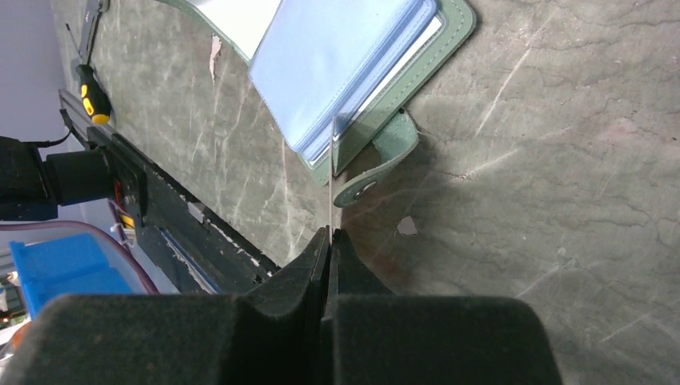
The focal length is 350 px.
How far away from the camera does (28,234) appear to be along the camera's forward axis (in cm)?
58.9

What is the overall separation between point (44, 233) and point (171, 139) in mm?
476

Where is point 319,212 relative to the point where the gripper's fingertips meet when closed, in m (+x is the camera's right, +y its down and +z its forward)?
(-0.009, -0.007, 0.042)

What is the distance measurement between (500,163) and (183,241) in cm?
31.4

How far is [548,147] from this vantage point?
4.26 inches

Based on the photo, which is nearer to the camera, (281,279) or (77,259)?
(281,279)

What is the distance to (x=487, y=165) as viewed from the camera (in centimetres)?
12.3

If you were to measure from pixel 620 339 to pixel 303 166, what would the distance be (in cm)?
15.1

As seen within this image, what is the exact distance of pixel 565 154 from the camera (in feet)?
0.34

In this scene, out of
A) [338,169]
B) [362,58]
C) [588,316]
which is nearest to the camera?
[588,316]

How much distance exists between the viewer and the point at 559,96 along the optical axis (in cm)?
10.3

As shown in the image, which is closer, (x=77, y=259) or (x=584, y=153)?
(x=584, y=153)

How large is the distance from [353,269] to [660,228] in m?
0.08

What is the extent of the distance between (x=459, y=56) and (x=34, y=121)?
75.4 centimetres

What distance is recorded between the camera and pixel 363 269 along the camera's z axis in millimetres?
95

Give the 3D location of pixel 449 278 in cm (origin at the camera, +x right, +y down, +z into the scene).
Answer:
(4.2, 3.6, 14.3)

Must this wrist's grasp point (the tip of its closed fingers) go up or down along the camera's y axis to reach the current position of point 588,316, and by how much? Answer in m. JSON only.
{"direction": "down", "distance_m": 0.022}

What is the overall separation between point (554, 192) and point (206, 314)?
4.39 inches

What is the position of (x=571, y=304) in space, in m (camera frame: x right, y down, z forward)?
(0.074, 0.037, 0.113)

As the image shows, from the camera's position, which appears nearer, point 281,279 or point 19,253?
point 281,279

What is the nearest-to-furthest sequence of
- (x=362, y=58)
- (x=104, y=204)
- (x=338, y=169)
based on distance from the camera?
(x=362, y=58) < (x=338, y=169) < (x=104, y=204)

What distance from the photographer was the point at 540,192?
11.2 centimetres

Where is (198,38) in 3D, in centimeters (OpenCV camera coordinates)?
(-10.4, -10.7, 24.3)

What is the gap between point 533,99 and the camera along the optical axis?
108 mm

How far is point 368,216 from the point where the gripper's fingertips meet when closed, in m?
0.03

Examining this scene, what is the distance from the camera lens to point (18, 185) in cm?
34.4

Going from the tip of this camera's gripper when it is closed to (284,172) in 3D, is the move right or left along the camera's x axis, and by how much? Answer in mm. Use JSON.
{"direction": "left", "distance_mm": 31}
